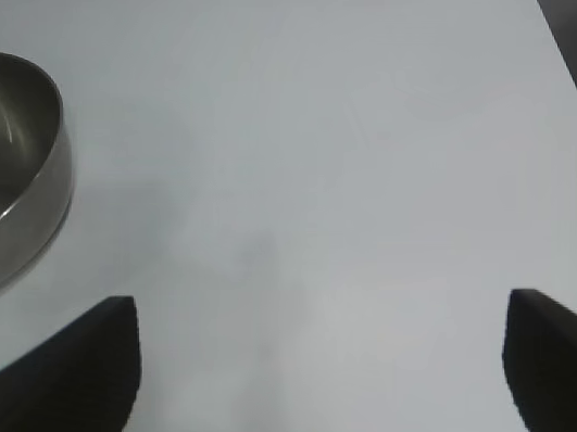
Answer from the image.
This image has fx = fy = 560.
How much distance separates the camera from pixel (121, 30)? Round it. 0.55m
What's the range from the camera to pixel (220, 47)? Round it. 0.53m
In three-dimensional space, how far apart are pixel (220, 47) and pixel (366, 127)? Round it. 0.17m
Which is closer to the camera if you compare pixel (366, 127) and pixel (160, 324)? pixel (160, 324)
